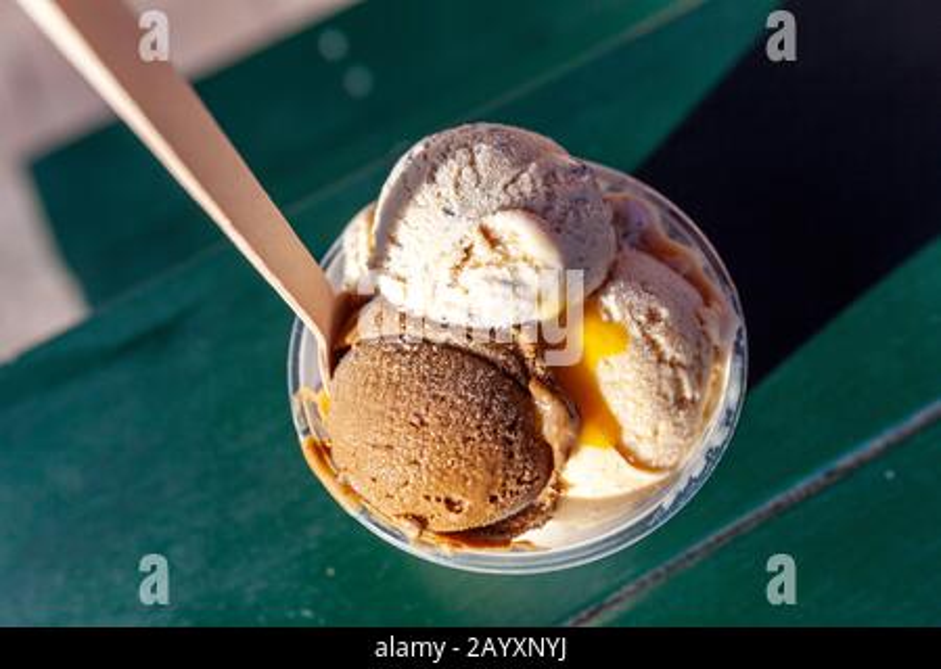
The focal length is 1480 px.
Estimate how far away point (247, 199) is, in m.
0.27
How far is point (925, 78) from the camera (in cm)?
37.2
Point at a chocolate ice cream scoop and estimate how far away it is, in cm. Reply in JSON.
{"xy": [435, 433], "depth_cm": 29.0}
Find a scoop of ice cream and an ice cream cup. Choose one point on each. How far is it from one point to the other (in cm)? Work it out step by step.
Scoop of ice cream: at (488, 226), depth ≈ 29.6 cm
Ice cream cup: at (590, 529), depth ≈ 32.5 cm
Offset in the image plane ≈ 6.9 cm
Depth offset = 32.5 - 29.6 = 2.9 cm
Straight-line distance = sqrt(offset in the image plane^2 + depth offset^2) = sqrt(6.9^2 + 2.9^2) = 7.5 cm
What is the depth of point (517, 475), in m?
0.29
